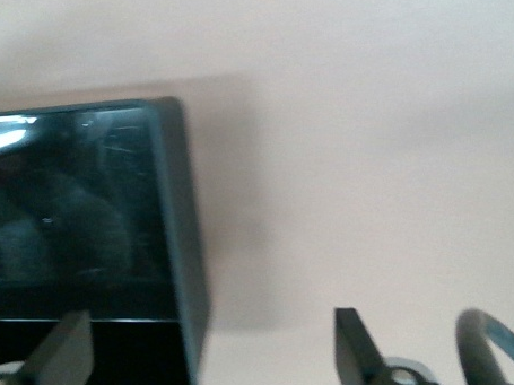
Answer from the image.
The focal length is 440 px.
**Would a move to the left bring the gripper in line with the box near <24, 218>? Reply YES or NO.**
YES

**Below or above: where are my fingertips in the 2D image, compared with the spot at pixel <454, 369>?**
In the 2D image, the fingertips are above the spot at pixel <454, 369>.

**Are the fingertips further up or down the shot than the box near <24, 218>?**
In the shot, the fingertips appear further down.

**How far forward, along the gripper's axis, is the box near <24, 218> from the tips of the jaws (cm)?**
Still 24.5 centimeters.

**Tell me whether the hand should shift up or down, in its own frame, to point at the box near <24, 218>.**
The gripper should go down.

